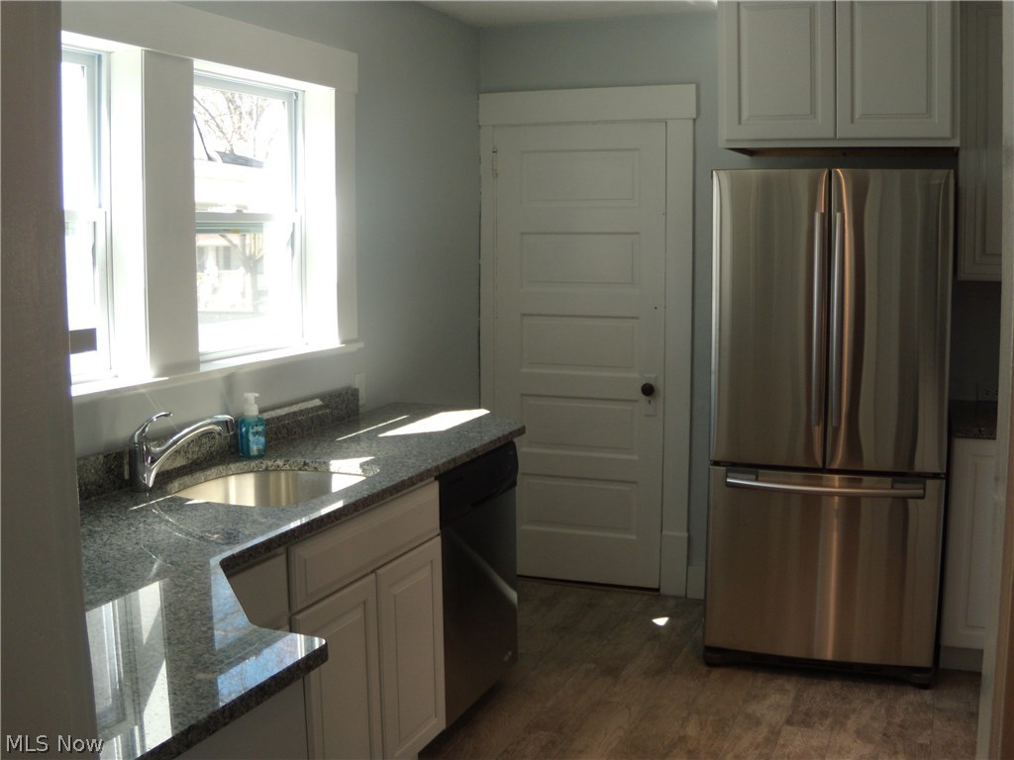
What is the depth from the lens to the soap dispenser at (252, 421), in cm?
313.5
